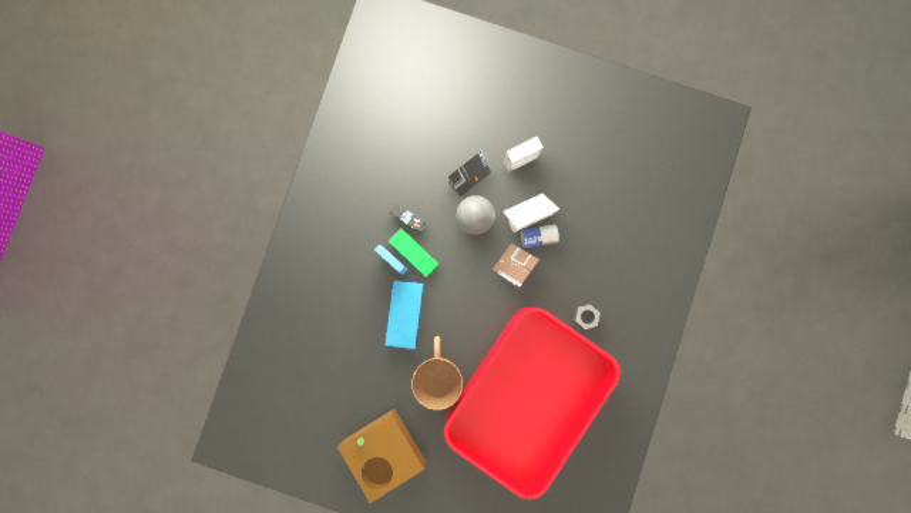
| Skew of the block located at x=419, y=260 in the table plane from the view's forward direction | 49 degrees |
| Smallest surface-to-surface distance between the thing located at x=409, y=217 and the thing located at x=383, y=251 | 0.06 m |
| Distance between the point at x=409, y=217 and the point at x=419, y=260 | 0.08 m |
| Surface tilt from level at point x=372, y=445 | 1 degree |
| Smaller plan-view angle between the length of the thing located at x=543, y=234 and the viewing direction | 78 degrees |
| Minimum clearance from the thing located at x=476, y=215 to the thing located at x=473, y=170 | 0.02 m |
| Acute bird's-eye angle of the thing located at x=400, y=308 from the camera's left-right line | 83 degrees |
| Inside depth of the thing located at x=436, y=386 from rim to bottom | 0.07 m |
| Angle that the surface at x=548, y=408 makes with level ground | 0 degrees |
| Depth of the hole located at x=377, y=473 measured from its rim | 0.03 m |
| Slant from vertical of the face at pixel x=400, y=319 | 90 degrees |
